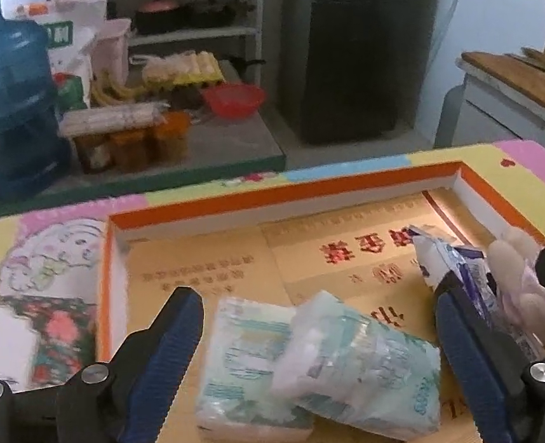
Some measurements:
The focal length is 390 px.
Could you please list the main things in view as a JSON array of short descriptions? ["open cardboard box with an orange rim", "two pale green and white packs", "purple-and-white packet", "pale pinkish item at the right side of the box", "black gripper fingers", "flowered tablecloth", "red bowl", "blue water jug"]
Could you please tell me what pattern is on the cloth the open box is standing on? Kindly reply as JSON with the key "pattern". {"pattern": "floral"}
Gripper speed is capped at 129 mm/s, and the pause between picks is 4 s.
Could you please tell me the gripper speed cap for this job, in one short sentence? The gripper speed is capped at 129 mm/s.
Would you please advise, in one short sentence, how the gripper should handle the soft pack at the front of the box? Please grip it gently by its sides so that the soft wrapping isn't crushed or torn.
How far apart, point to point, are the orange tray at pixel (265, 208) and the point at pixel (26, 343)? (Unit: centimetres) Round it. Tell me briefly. Estimated: 19 cm.
